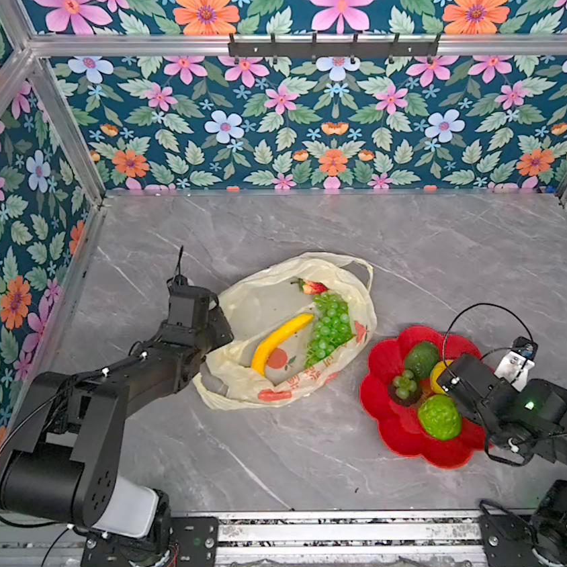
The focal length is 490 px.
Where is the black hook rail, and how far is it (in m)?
(398, 50), 0.930 m
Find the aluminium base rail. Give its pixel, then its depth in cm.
(424, 541), 76.7 cm
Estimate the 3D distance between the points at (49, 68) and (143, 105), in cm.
19.0
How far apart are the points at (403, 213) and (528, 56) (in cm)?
42.6
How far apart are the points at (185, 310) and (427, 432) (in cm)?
45.4
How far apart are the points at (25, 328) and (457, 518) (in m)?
0.875
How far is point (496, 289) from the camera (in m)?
1.057
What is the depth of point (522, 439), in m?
0.568
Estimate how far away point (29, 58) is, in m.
0.943
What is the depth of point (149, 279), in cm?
107.2
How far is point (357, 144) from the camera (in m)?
1.165
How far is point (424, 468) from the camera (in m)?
0.825
